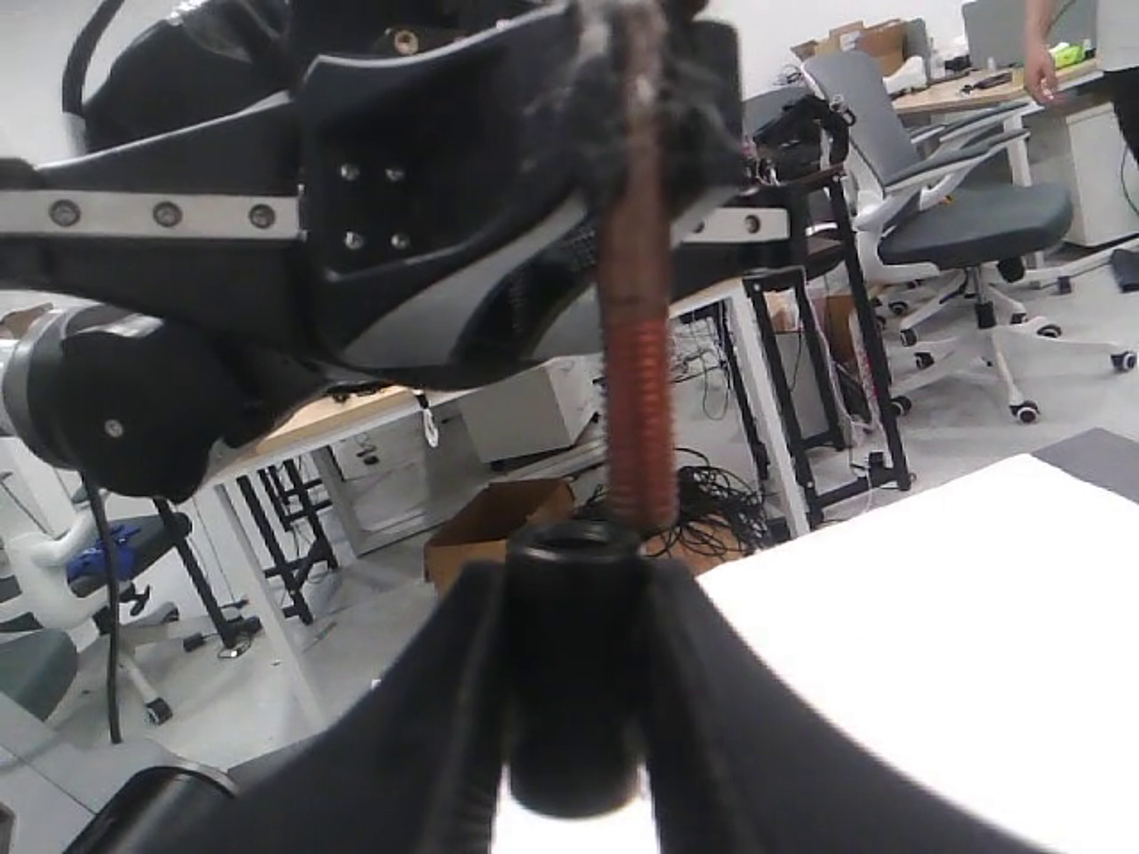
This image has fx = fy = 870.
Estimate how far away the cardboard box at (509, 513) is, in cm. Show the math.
Actual size ≈ 42.2 cm
Edge pixels: (425, 567), (562, 480)
Size in the image = sqrt((562 - 425)^2 + (567 - 480)^2) = 162 px
Depth = focal length * actual size / size in the image = 870 * 42.2 / 162 = 226.6 cm
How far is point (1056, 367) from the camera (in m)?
2.612
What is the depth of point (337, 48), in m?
0.198
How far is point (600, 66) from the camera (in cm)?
10.2
